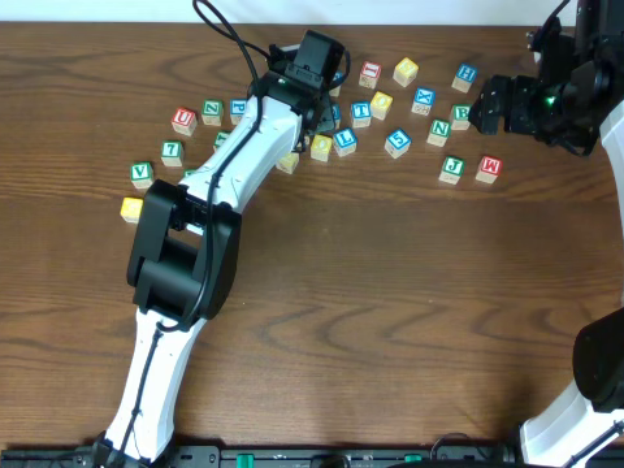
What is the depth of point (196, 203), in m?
0.560
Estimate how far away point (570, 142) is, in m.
0.697
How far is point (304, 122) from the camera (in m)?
0.703
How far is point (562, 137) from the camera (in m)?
0.692
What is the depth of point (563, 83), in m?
0.634
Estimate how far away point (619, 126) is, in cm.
50.7
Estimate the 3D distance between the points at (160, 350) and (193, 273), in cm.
10.2
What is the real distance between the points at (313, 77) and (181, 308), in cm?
33.8
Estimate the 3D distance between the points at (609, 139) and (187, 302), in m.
0.412
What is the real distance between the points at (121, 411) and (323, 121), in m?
0.478
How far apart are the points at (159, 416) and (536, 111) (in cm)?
54.0
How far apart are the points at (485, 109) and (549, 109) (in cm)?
7.3
